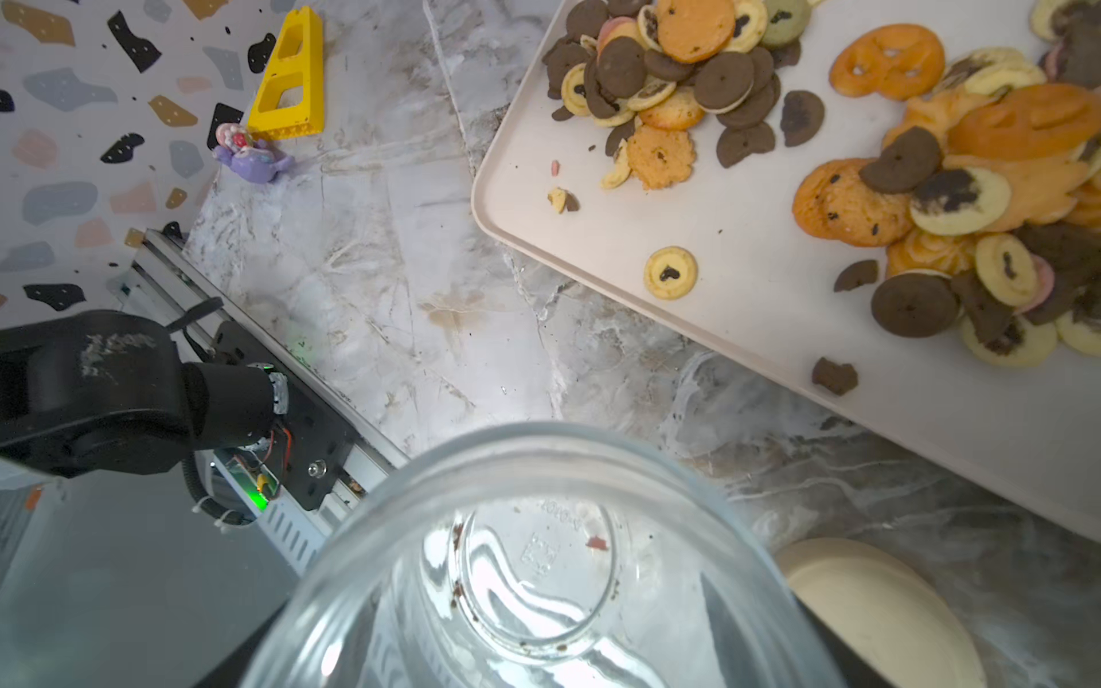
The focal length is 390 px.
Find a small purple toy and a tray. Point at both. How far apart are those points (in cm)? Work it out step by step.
Small purple toy: pixel (242, 153), depth: about 36.8 cm
Tray: pixel (999, 423), depth: about 17.5 cm
Gap across the image: about 53.4 cm
Depth gap = 36.8 - 17.5 = 19.3 cm
Total distance = sqrt(gap across the image^2 + depth gap^2) = sqrt(53.4^2 + 19.3^2) = 56.8 cm
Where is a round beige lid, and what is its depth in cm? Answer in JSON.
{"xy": [866, 593], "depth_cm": 17.2}
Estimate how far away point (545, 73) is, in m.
0.288
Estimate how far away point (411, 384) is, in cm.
29.8
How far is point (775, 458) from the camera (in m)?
0.206
